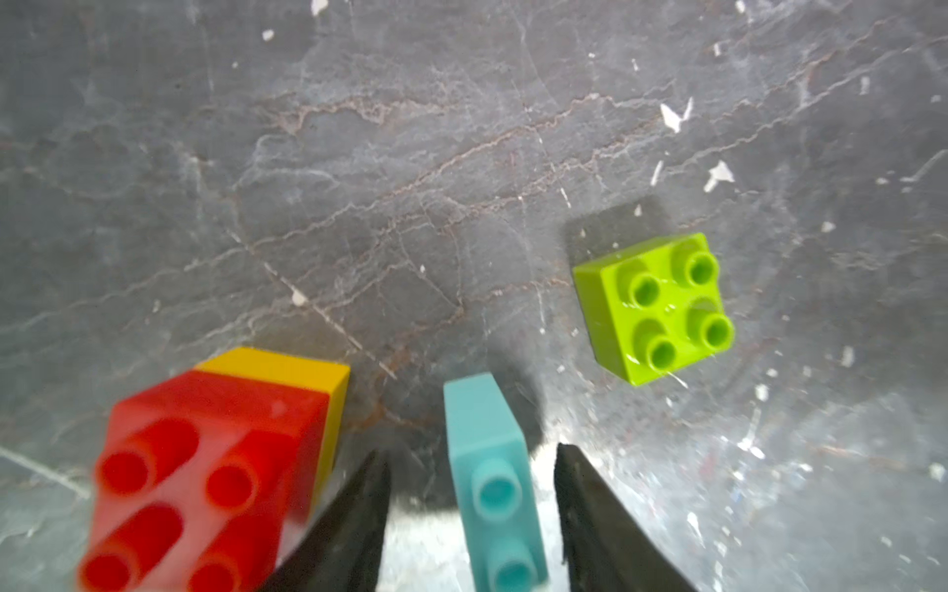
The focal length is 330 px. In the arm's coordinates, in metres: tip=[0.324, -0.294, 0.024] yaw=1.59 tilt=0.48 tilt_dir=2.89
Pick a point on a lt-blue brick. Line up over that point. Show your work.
Lt-blue brick: pixel (482, 409)
Going straight down, the gripper lands at: (473, 470)
Offset right in the picture ≈ 0.000 m
Offset up in the picture ≈ 0.022 m
Picture right, in the arm's axes = (cos(yaw), sin(yaw)) = (cos(1.59), sin(1.59)) = (-0.019, 1.000)
Picture up, in the arm's axes = (-sin(yaw), cos(yaw)) = (-1.000, -0.019)
Move = offset right * picture right + offset up * picture up = 0.000 * (-0.019, 1.000) + 0.022 * (-1.000, -0.019) = (-0.022, 0.000) m
New position = tip + move = (0.324, -0.294) + (-0.022, 0.000) = (0.302, -0.294) m
Distance to move = sqrt((-0.022)^2 + 0.000^2) = 0.022 m
Lined up before moving (within 0.02 m)? 0.022 >= 0.02, so no
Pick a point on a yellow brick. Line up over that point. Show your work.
Yellow brick: pixel (287, 366)
Going straight down, the gripper lands at: (473, 470)
Offset right in the picture ≈ -0.049 m
Offset up in the picture ≈ 0.030 m
Picture right, in the arm's axes = (cos(yaw), sin(yaw)) = (cos(1.59), sin(1.59)) = (-0.019, 1.000)
Picture up, in the arm's axes = (-sin(yaw), cos(yaw)) = (-1.000, -0.019)
Move = offset right * picture right + offset up * picture up = -0.049 * (-0.019, 1.000) + 0.030 * (-1.000, -0.019) = (-0.029, -0.050) m
New position = tip + move = (0.324, -0.294) + (-0.029, -0.050) = (0.295, -0.344) m
Distance to move = sqrt((-0.029)^2 + (-0.050)^2) = 0.058 m
Lined up before moving (within 0.02 m)? 0.058 >= 0.02, so no
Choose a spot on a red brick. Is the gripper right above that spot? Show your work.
Red brick: pixel (204, 477)
Going straight down, the gripper lands at: (473, 470)
Offset right in the picture ≈ -0.050 m
Offset up in the picture ≈ 0.021 m (measured in the arm's xy plane; from this camera angle, the point appears below the landing spot)
Picture right, in the arm's axes = (cos(yaw), sin(yaw)) = (cos(1.59), sin(1.59)) = (-0.019, 1.000)
Picture up, in the arm's axes = (-sin(yaw), cos(yaw)) = (-1.000, -0.019)
Move = offset right * picture right + offset up * picture up = -0.050 * (-0.019, 1.000) + 0.021 * (-1.000, -0.019) = (-0.020, -0.050) m
New position = tip + move = (0.324, -0.294) + (-0.020, -0.050) = (0.304, -0.344) m
Distance to move = sqrt((-0.020)^2 + (-0.050)^2) = 0.054 m
Lined up (within 0.02 m)? 0.054 >= 0.02, so no
